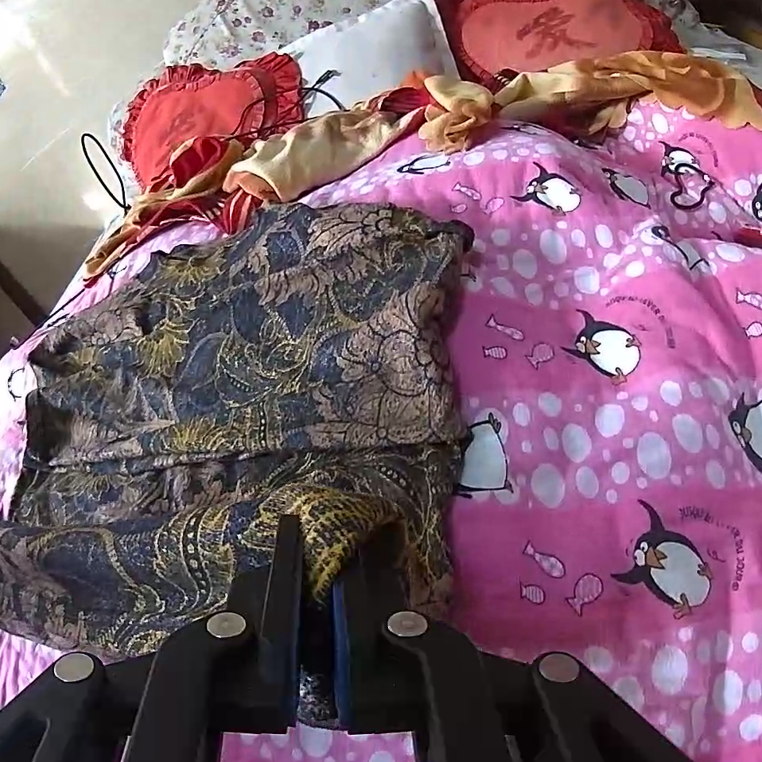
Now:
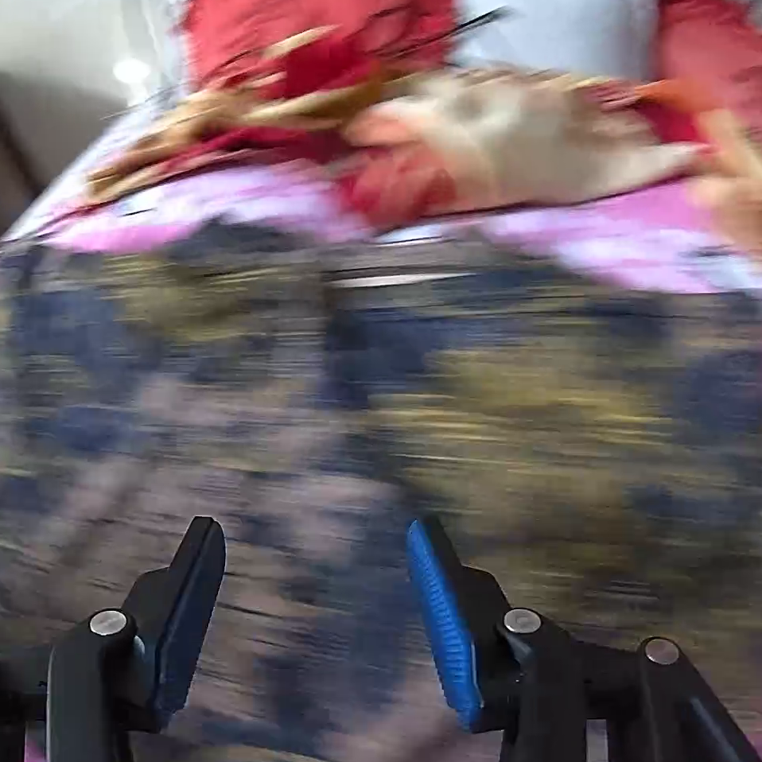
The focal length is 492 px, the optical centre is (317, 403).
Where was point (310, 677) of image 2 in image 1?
[215, 400]
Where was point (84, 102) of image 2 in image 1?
[65, 236]
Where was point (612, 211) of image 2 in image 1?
[360, 169]
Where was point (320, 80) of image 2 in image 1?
[203, 164]
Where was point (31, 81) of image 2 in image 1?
[15, 228]
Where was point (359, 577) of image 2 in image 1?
[230, 351]
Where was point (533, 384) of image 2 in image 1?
[286, 250]
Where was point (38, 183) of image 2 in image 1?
[43, 316]
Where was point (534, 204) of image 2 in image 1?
[317, 186]
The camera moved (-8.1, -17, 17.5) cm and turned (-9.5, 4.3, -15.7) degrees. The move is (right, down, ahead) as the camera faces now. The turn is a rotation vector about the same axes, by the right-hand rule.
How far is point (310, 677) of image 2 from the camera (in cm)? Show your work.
Match in image 1: (215, 400)
Lens distortion: too large to triangulate
Estimated depth: about 14.7 cm
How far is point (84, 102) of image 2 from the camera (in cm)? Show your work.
Match in image 1: (65, 236)
Lens distortion: too large to triangulate
Estimated depth: about 118.0 cm
